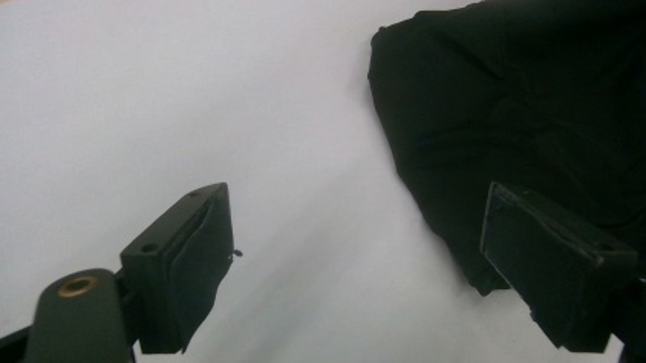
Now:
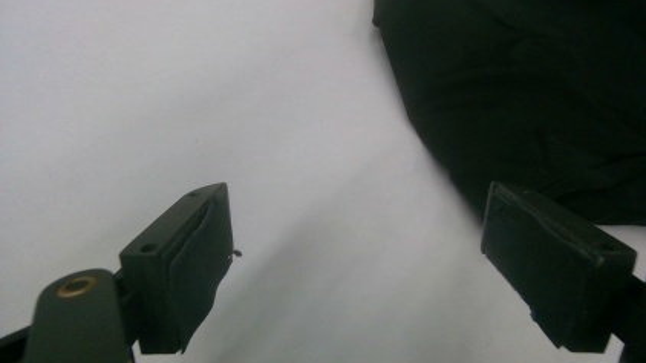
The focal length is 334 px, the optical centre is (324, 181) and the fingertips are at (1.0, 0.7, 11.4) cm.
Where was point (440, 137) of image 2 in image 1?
[429, 190]
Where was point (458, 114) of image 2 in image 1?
[447, 168]
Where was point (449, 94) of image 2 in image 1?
[438, 149]
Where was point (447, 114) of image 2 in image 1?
[436, 168]
